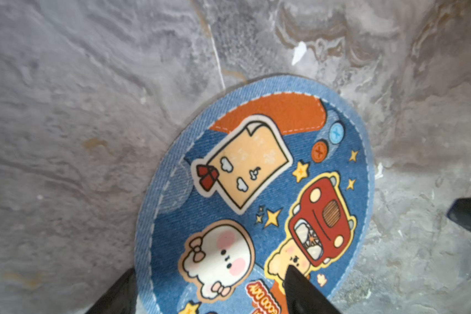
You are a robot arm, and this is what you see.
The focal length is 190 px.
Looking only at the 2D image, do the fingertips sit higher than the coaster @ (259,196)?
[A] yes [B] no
B
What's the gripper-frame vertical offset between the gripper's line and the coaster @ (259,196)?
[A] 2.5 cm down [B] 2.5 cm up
B
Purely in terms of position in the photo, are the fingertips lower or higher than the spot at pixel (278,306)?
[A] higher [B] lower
A
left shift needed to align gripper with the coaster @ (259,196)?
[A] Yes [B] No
B
